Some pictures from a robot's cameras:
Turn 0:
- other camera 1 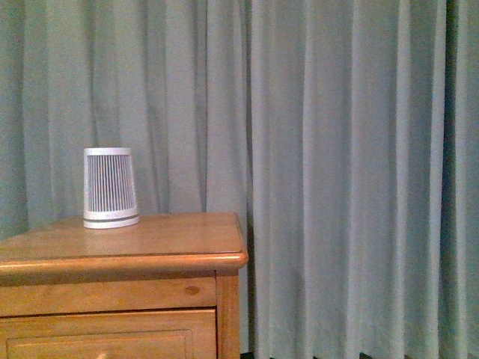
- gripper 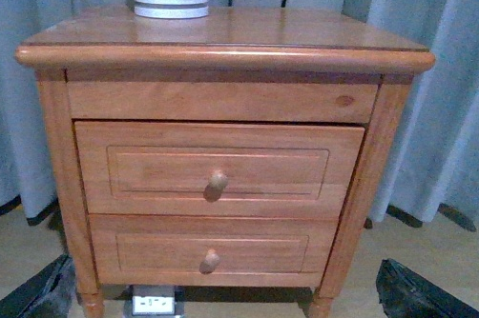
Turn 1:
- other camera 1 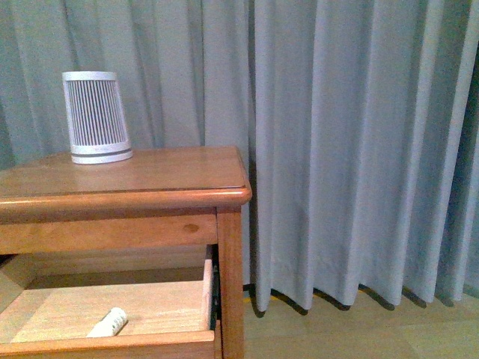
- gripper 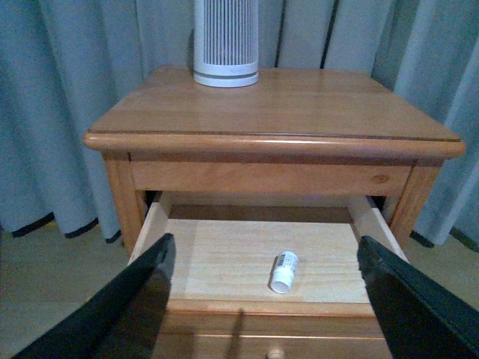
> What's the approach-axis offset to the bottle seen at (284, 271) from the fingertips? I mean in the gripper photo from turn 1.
0.223 meters
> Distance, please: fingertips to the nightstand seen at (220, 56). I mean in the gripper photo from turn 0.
0.334 meters
